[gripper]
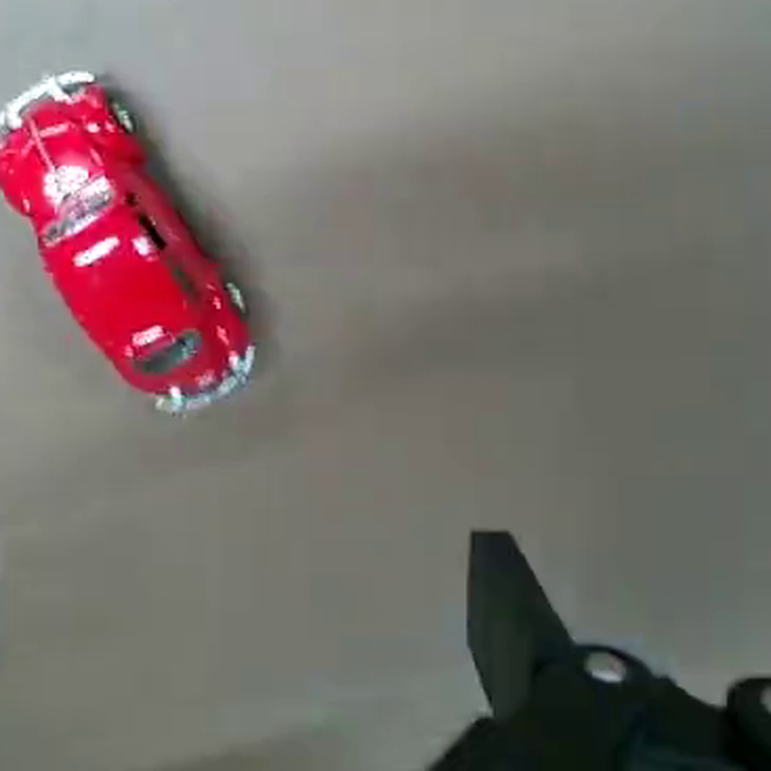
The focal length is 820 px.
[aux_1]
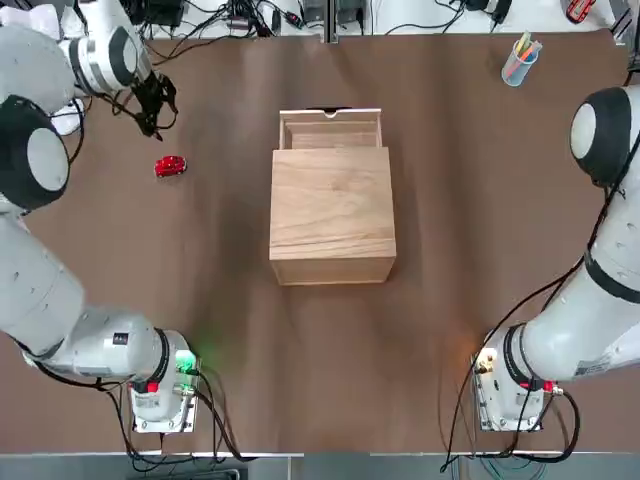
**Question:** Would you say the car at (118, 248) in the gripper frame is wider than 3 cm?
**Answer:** yes

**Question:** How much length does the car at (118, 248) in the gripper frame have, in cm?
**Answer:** approximately 11.7 cm

